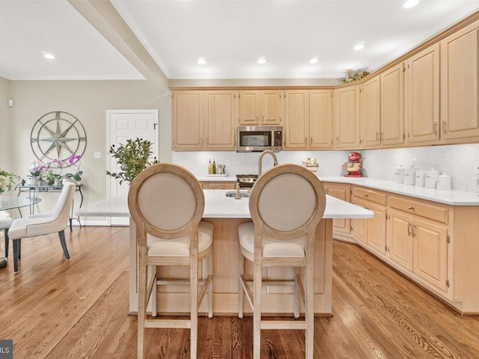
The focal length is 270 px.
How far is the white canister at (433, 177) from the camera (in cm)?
298.0
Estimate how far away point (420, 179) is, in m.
3.14
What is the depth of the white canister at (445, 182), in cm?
282.9
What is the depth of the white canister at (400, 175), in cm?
352.5
